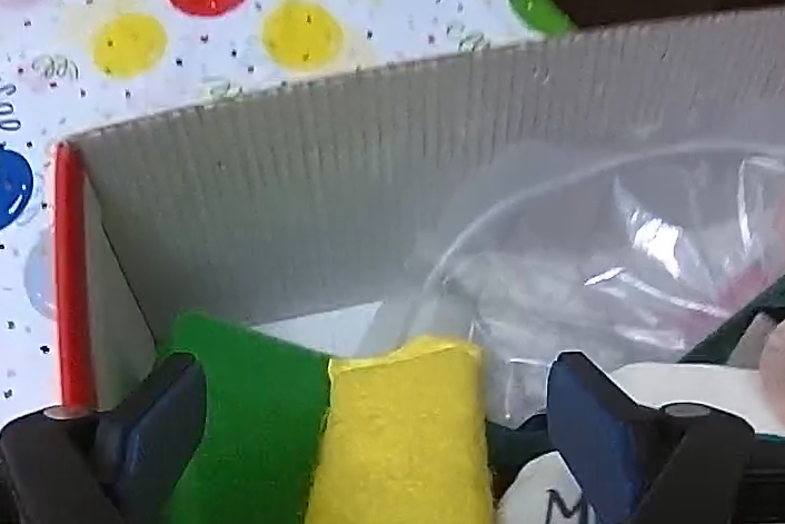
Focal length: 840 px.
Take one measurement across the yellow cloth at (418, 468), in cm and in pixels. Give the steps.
True span ≈ 3.9 cm
Edges: (312, 480), (486, 462)
Apparent span = √((486 - 312)² + (480 - 462)²) = 175 px
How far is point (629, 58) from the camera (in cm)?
23.7
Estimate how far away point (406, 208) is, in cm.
26.0
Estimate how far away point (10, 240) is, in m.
0.316
